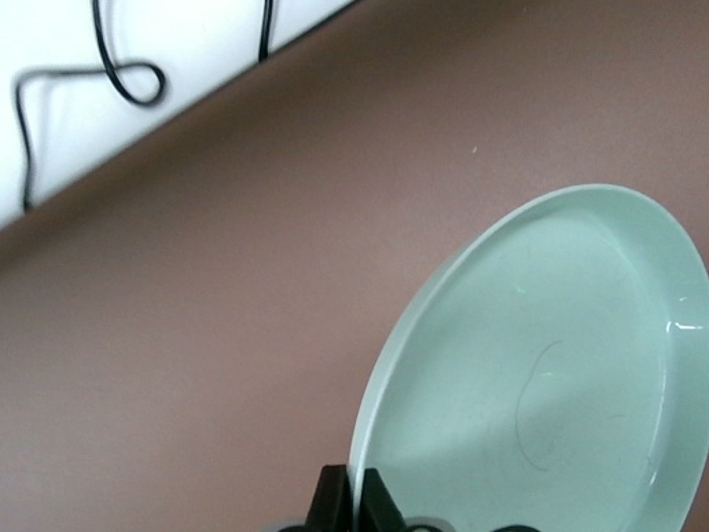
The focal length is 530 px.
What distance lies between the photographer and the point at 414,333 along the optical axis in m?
0.148

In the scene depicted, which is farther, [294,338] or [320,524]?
[294,338]

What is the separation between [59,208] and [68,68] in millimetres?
116

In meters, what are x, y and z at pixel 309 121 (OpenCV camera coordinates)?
(-0.032, -0.104, 0.396)

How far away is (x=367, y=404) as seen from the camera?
0.140 metres

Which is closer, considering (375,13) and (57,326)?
(375,13)

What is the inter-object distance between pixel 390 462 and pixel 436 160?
25.6cm

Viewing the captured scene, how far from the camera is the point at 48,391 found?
0.471m

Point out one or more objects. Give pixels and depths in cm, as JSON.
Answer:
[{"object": "plate", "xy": [548, 400], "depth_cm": 17.6}]

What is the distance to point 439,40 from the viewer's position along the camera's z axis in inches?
14.46

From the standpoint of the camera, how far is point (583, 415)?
184 mm

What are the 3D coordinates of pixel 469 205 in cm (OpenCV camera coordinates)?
(7.8, -4.1, 36.0)

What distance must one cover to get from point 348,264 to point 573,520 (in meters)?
0.236

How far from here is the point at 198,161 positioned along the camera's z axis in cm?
42.5

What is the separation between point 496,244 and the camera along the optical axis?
0.158 meters

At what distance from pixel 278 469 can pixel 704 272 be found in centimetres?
32.5

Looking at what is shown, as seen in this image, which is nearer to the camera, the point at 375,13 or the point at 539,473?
the point at 539,473

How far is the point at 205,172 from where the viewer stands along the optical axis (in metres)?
0.423
